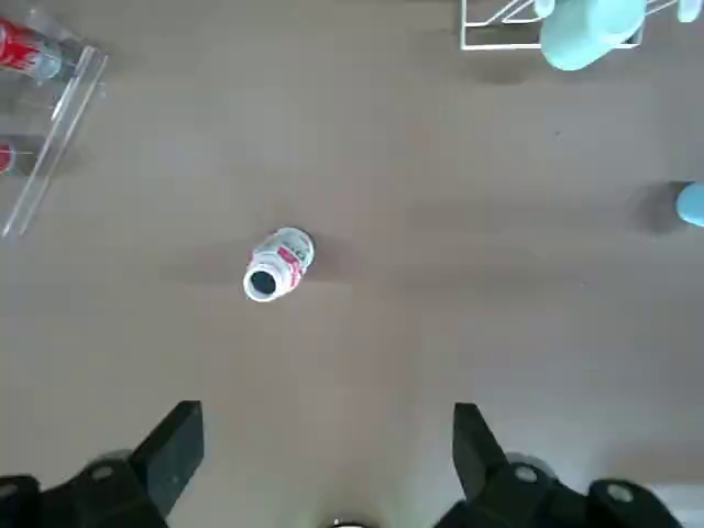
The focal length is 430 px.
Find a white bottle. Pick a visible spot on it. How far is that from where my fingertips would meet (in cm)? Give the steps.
Where the fingertips would meet: at (331, 408), depth ≈ 15.6 cm
White bottle: at (282, 259), depth ≈ 45.6 cm
Ahead = object depth - fingertip depth = 45.6 - 15.6 = 30.0 cm
Right of the fingertips ≈ -6.8 cm
Down from the fingertips ≈ -6.2 cm
Straight-line distance = √(ahead² + right² + down²) = √(30.0² + (-6.8)² + (-6.2)²) = 31.4 cm
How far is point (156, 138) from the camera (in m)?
0.582
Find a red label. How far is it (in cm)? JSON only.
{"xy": [20, 44], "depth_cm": 46.7}
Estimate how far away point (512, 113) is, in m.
0.575
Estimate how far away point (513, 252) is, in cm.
61.9
